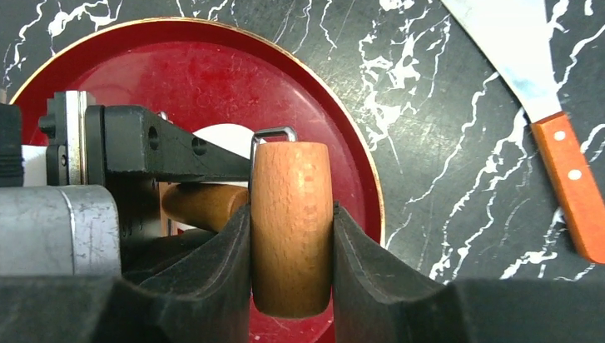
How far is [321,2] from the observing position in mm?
266

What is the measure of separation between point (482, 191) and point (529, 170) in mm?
39

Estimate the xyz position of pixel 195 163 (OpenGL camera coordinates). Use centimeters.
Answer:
(-4.5, 0.3, -15.0)

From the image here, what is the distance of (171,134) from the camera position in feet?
0.442

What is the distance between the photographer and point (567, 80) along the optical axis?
266mm

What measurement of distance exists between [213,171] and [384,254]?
0.091m

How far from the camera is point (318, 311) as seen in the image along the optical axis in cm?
12.0

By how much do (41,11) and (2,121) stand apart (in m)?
0.285

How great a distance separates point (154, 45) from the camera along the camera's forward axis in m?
0.270

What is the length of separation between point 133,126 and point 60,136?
0.079 feet

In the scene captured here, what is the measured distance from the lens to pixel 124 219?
12.8cm

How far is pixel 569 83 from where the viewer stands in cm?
26.6

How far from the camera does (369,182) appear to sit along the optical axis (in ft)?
0.881

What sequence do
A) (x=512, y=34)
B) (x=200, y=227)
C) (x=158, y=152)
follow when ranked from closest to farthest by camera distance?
1. (x=158, y=152)
2. (x=200, y=227)
3. (x=512, y=34)

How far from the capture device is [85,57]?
261 mm

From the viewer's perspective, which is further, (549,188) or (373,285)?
(549,188)

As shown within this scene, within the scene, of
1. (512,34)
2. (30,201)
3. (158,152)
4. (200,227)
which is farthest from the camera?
(512,34)

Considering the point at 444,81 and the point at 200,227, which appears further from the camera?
the point at 444,81

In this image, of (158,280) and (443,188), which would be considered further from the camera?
(443,188)

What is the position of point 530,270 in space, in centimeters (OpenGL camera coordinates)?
(17.9, -7.7, -28.3)

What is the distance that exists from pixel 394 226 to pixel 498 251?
0.083m

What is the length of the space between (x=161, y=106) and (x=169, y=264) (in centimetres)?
17.7

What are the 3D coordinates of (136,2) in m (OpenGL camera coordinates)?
(-0.127, 0.129, -0.270)
